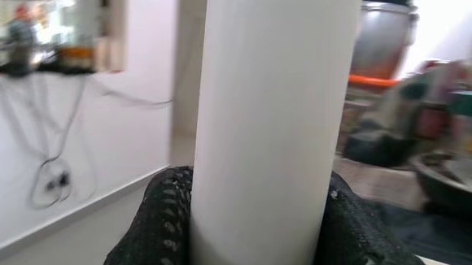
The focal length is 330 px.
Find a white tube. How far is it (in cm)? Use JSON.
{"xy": [281, 22], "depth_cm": 5.9}
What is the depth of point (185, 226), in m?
0.07
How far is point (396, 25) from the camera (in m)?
0.96
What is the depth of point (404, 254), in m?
0.06
